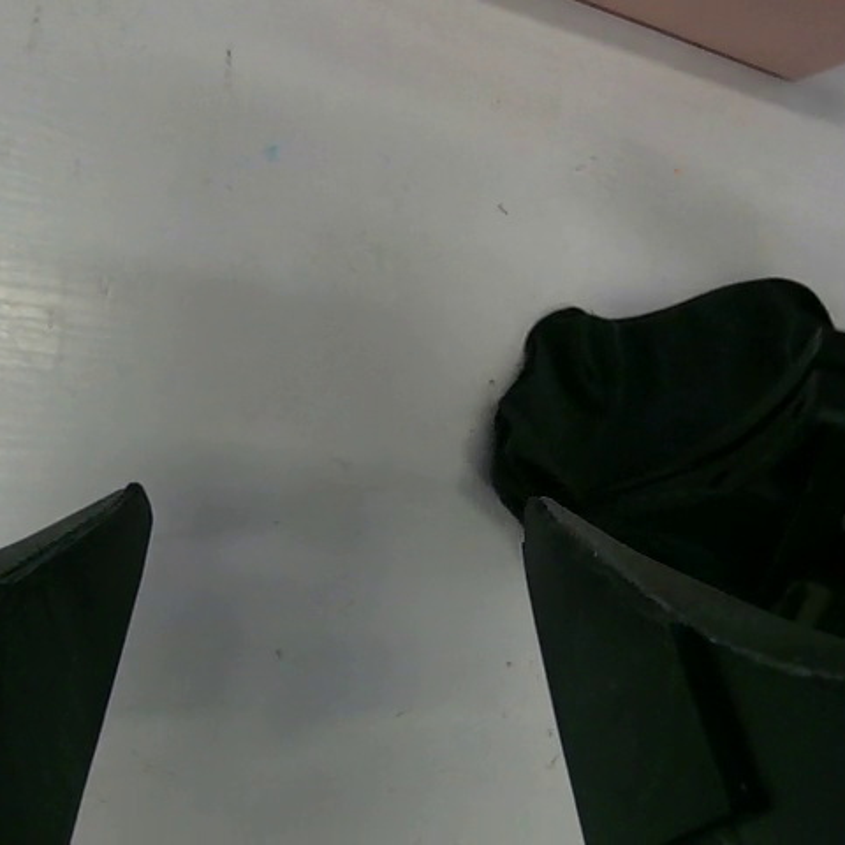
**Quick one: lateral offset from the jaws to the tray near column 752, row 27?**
It's 18.4 cm to the right.

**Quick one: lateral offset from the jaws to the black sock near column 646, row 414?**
It's 14.0 cm to the right.

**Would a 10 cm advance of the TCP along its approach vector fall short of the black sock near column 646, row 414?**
Yes.

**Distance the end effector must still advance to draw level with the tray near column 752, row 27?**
Roughly 26.6 cm ahead of the tips.

